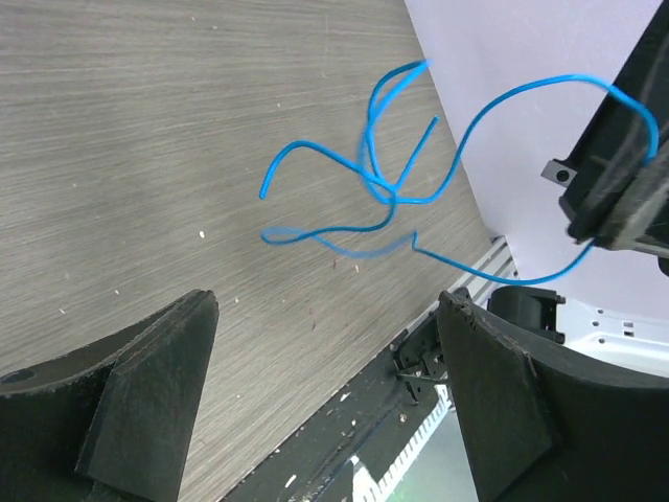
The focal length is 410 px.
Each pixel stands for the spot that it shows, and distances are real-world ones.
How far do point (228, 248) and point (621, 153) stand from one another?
0.288m

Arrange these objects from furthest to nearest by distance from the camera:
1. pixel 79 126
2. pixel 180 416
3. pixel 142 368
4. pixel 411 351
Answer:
pixel 411 351
pixel 79 126
pixel 180 416
pixel 142 368

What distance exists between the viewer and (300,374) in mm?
378

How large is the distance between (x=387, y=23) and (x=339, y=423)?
0.565 m

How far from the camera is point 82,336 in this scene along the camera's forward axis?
0.262 metres

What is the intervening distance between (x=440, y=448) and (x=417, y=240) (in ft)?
0.867

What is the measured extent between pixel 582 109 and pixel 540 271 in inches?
11.28

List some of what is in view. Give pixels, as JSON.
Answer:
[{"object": "thin blue cable", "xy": [382, 188]}]

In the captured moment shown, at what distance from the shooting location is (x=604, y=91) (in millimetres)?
573

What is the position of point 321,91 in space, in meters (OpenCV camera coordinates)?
(-0.016, -0.189, 0.478)

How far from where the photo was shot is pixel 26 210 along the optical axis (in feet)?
0.835

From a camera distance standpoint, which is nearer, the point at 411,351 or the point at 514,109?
the point at 411,351

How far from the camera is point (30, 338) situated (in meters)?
0.244

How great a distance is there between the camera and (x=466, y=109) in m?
0.710

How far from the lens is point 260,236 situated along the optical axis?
1.238ft

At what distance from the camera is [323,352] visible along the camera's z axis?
0.403 metres

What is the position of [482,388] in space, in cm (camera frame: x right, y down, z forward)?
(3.9, 3.6, 10.8)

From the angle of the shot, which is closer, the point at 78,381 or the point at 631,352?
the point at 78,381
